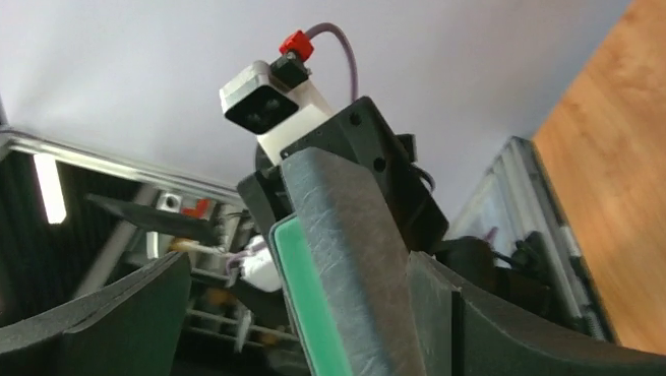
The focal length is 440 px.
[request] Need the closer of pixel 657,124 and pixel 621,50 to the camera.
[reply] pixel 657,124
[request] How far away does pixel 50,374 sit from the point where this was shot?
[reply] around 6.8 cm
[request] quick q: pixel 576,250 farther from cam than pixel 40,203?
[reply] no
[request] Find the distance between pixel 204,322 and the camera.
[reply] around 418.2 cm
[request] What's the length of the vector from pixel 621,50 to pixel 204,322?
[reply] around 424.0 cm
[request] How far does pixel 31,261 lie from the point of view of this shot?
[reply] around 331.8 cm
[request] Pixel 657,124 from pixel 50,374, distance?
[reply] around 55.9 cm
